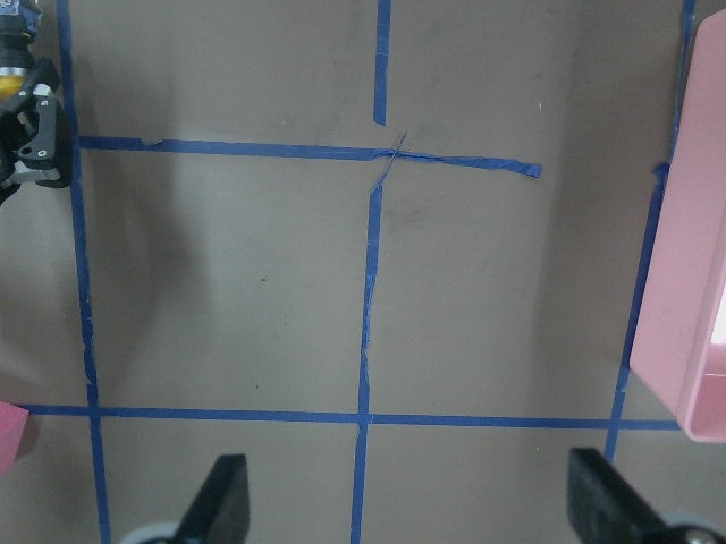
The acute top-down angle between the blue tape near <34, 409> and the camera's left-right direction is 1°.
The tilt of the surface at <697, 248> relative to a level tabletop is 84°.
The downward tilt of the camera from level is 76°.
